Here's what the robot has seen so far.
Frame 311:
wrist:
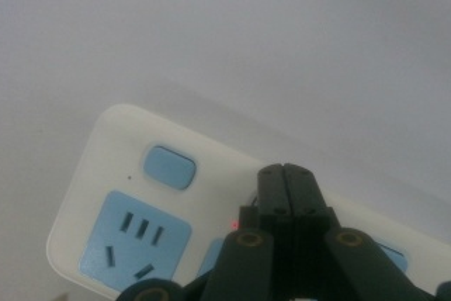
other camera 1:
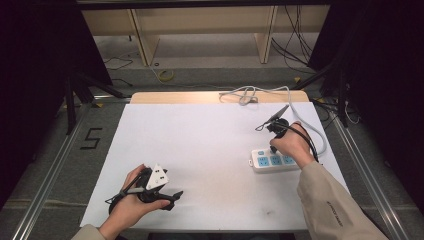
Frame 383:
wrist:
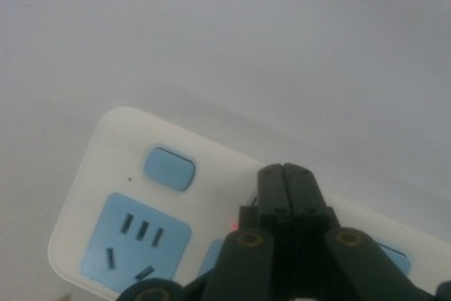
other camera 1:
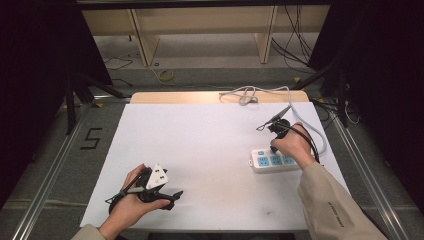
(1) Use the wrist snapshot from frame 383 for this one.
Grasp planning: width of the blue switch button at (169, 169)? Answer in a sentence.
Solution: Measured across, the blue switch button at (169, 169) comes to 0.5 in.
